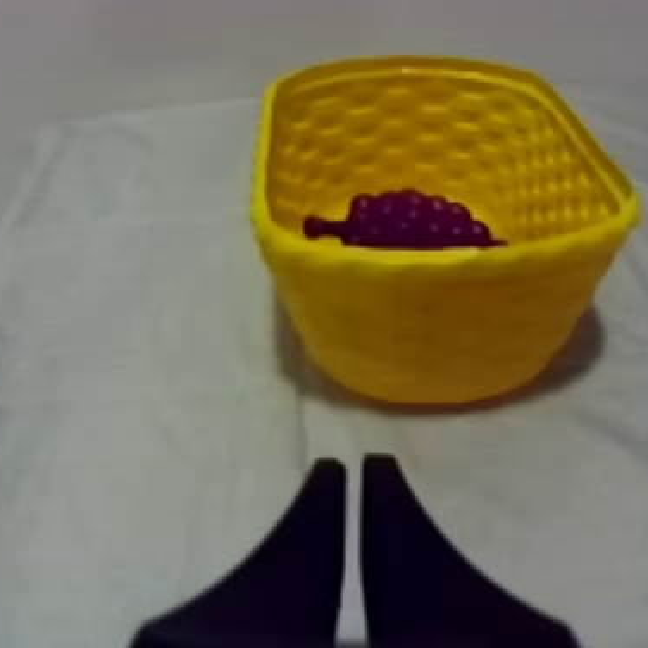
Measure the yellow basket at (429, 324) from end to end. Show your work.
Physical size ≈ 16.3 cm
Endpoints: (255, 230), (629, 230)
Apparent size = 629 − 255 = 374 px
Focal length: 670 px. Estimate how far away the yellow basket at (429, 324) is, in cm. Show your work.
Depth = focal length × physical size / apparent size = 670 × 16.3 / 374 = 29.2 cm
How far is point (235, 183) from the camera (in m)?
0.508
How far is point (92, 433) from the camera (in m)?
0.332
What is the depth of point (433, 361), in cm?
30.7
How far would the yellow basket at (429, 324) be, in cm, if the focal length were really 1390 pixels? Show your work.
Depth = focal length × physical size / apparent size = 1390 × 16.3 / 374 = 60.6 cm
